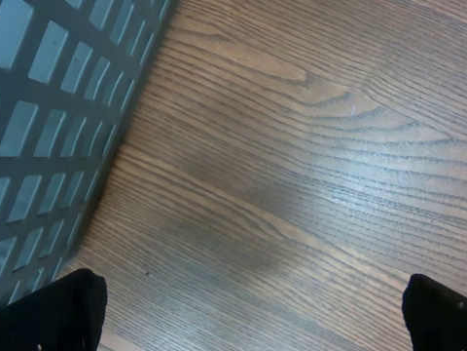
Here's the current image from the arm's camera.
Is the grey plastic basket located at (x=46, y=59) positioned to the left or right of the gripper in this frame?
Pretty sure it's left.
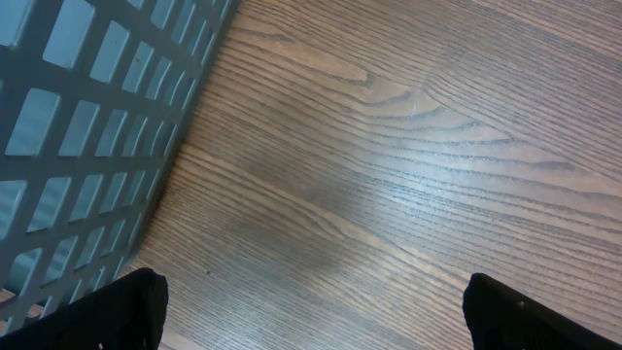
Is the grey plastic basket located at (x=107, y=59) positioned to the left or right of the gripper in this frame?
Pretty sure it's left.
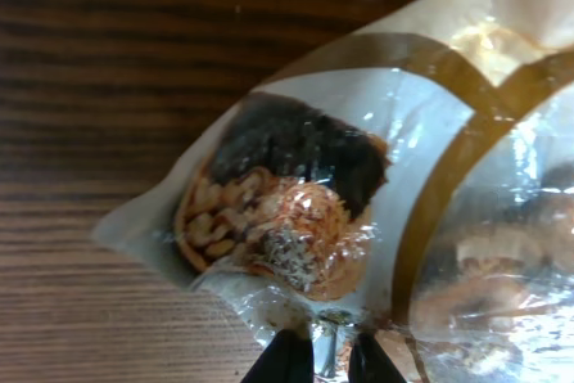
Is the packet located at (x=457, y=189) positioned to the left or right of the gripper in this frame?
Pretty sure it's right.
